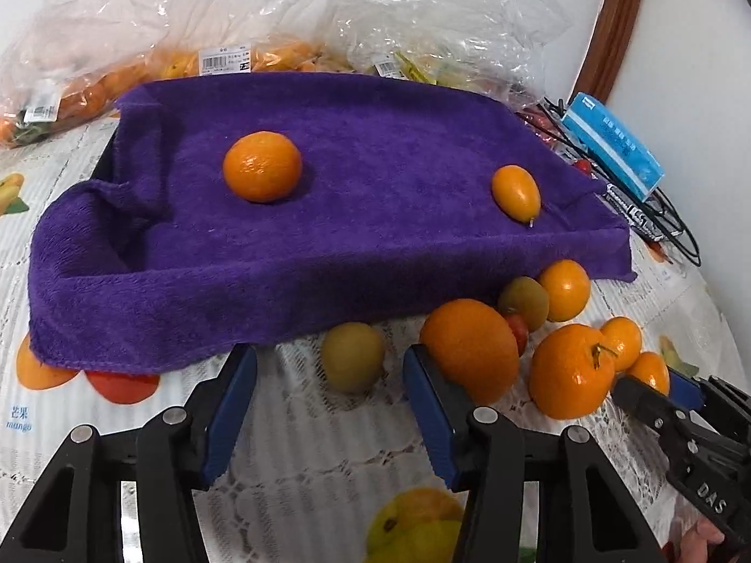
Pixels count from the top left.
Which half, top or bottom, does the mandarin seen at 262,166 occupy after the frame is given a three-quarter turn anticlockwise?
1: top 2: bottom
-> 1
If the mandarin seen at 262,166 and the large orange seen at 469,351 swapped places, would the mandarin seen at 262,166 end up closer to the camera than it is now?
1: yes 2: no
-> 1
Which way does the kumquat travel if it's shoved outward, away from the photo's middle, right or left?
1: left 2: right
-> 2
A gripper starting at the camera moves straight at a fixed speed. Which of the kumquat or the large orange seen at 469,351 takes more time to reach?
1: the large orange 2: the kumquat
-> 2
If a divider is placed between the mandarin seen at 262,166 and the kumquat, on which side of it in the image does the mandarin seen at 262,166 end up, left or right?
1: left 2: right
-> 1
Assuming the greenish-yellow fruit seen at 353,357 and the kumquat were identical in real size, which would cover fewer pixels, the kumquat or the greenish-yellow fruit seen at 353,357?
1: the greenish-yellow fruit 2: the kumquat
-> 2
